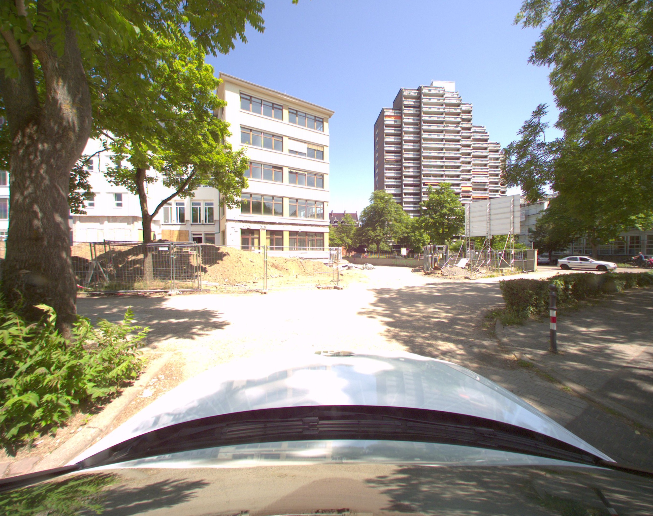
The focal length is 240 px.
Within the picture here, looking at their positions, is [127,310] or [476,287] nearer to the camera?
[127,310]

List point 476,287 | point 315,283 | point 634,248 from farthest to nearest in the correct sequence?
point 634,248
point 315,283
point 476,287

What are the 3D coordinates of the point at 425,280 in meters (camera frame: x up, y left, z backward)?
(-1.57, -6.43, -16.57)

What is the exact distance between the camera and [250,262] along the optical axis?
16.7 metres

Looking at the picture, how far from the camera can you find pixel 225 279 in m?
13.8

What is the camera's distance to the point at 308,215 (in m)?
38.9

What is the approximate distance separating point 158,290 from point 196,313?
453cm

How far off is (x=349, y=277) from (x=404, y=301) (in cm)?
937

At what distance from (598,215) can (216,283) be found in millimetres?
16997

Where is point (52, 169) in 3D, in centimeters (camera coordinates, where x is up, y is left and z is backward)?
(95, 310, -272)

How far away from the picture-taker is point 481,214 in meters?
24.6

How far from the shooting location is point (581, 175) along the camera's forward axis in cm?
724

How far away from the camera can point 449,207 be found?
32.9m

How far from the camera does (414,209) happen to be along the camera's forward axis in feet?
255

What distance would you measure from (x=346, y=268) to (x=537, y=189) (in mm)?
20768

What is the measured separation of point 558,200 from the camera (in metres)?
10.1

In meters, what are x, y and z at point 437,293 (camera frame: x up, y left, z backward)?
(-1.54, -4.56, -10.42)

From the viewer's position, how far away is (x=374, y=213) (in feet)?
148

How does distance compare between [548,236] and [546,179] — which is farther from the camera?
[548,236]

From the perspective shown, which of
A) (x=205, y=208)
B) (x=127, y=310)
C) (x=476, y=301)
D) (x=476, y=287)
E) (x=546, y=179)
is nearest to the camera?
(x=127, y=310)

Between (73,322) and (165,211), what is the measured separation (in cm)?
3951

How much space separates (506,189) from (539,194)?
1489 millimetres
